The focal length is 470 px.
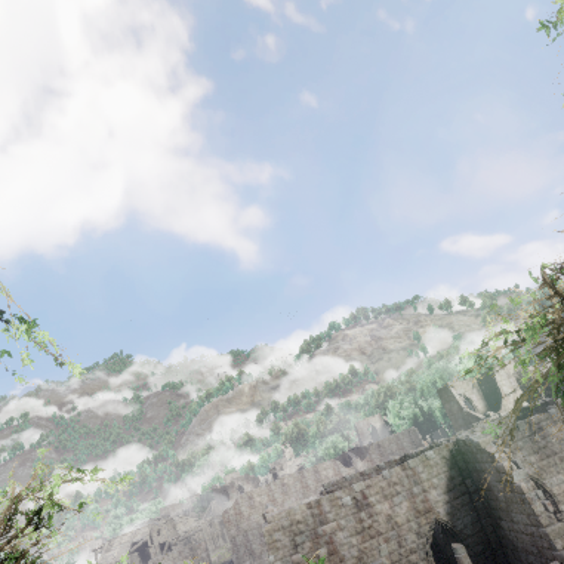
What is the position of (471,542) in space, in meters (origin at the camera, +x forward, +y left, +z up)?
(21.97, -9.00, -12.28)

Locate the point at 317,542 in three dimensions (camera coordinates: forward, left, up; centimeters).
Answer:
(2179, -172, -1199)

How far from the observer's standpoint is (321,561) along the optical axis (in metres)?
2.63

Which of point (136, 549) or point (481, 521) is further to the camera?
point (136, 549)

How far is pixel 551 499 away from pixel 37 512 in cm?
2591

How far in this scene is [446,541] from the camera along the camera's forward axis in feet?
76.3

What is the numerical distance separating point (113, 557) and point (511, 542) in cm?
6817

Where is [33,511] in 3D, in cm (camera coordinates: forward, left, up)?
(420, 212, -198)

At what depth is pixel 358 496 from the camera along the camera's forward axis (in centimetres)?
2271

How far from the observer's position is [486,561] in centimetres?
2166

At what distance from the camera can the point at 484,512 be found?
875 inches

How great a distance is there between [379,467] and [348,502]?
10.5 metres

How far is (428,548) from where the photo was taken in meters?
21.9

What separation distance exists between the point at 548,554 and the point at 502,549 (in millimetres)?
4051

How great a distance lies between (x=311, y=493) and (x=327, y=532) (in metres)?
49.3

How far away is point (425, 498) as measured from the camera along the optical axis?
22.7 metres

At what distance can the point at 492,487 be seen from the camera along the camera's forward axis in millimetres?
20980

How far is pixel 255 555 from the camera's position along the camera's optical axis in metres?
65.1

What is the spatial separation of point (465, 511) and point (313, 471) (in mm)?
49085

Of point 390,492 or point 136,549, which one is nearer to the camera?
point 390,492
